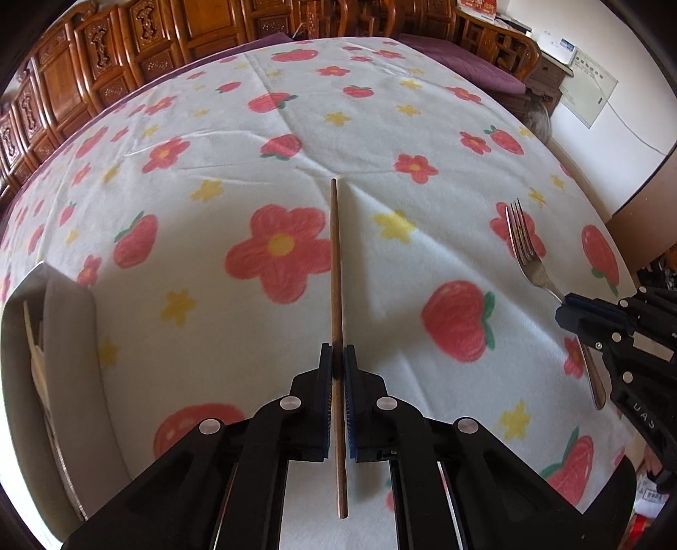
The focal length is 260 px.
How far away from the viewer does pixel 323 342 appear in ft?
0.447

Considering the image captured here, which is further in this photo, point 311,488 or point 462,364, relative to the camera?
point 462,364

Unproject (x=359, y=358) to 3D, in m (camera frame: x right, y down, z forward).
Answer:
(0.012, 0.037, 0.134)

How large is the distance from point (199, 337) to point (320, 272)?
0.082 m

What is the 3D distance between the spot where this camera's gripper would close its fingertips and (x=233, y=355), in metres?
0.057

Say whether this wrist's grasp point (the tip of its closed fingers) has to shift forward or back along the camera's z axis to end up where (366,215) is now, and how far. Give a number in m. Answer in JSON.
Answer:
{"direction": "forward", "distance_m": 0.037}

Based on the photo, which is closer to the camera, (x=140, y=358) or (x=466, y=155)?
(x=140, y=358)

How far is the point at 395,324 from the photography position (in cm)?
14.1

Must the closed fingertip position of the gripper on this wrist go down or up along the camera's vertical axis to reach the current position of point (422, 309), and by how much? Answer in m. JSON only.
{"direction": "up", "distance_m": 0.023}

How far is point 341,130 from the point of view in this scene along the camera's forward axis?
0.204 m

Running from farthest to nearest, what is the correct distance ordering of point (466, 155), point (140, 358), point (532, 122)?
point (532, 122) > point (466, 155) > point (140, 358)

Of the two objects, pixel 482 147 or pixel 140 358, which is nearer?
pixel 140 358

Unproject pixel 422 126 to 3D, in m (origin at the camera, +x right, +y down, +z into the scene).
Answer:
(0.085, -0.161, 0.214)

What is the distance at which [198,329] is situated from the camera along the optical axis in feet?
0.446

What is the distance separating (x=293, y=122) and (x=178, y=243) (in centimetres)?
15.2

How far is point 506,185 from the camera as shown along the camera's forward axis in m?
0.189

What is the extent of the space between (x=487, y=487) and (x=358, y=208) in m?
0.165

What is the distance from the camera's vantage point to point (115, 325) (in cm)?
13.3

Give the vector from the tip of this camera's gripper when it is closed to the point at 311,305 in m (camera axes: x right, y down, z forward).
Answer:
(-0.014, -0.025, 0.013)

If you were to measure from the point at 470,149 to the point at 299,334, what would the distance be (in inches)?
9.08

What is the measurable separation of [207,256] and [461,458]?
0.169 metres

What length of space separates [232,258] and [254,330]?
49mm

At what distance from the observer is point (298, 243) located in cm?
15.8

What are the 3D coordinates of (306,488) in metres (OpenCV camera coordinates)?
(-0.016, 0.105, 0.106)

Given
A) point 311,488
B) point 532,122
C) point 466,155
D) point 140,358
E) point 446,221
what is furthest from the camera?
point 532,122

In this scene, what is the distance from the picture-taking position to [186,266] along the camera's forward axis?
0.151 m

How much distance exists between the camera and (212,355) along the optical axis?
5.16 inches
